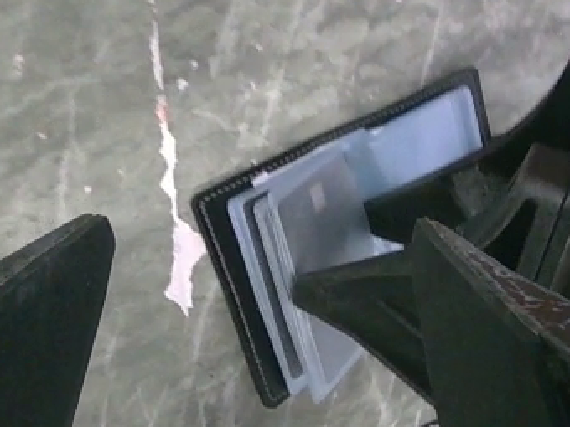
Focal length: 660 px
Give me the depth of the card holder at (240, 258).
0.268 meters
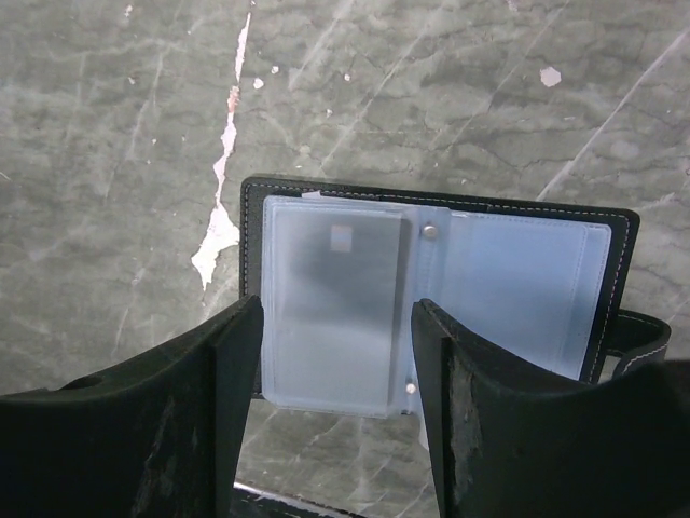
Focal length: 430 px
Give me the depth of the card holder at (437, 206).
0.170 meters
